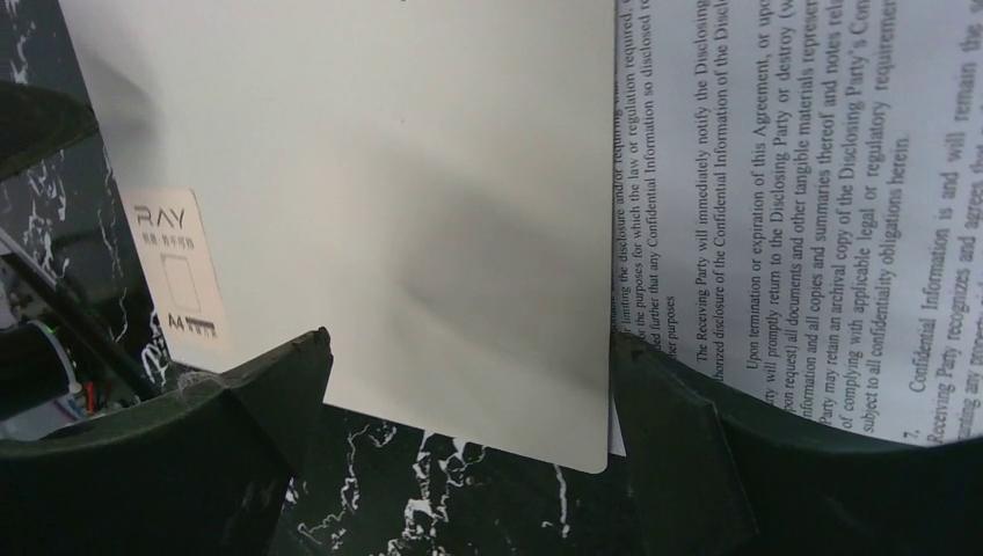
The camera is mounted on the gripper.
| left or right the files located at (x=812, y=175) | right |
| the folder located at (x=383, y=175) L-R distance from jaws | left 28 mm |
